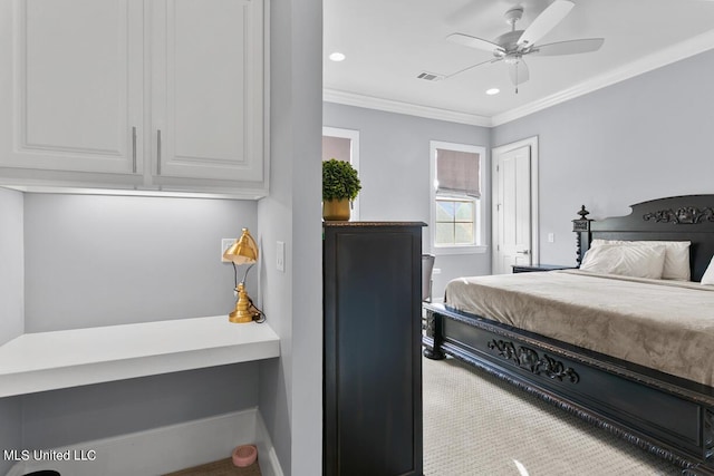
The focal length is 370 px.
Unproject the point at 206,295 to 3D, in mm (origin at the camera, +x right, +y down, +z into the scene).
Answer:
(-800, 309, 1979)

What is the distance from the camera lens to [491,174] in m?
5.92

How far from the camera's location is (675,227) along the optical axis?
3.55m

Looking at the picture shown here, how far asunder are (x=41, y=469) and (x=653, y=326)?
2995 mm

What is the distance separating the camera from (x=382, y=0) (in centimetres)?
289

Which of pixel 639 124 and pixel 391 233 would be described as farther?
pixel 639 124

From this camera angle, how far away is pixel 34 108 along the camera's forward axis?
1.36 m

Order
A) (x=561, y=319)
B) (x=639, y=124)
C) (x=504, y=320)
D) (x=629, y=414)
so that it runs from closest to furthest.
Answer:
(x=629, y=414), (x=561, y=319), (x=504, y=320), (x=639, y=124)

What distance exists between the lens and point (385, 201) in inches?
202

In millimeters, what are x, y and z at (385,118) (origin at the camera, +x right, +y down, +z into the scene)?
(392, -1646, 5121)

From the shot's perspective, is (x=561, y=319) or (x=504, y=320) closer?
(x=561, y=319)

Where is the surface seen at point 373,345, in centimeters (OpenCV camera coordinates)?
(7, 47, 164)

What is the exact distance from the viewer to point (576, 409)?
220 centimetres

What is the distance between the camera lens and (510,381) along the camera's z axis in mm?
2670

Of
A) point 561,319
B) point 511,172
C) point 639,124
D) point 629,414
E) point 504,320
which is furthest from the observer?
point 511,172

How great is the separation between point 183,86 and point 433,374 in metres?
2.75

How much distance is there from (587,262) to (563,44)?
2218 millimetres

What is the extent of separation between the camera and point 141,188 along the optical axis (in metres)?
1.53

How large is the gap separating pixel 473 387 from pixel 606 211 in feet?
9.37

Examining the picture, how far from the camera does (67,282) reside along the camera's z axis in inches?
67.4

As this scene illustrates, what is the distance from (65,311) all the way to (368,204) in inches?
147

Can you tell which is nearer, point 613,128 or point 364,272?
point 364,272

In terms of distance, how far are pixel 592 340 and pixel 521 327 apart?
52cm
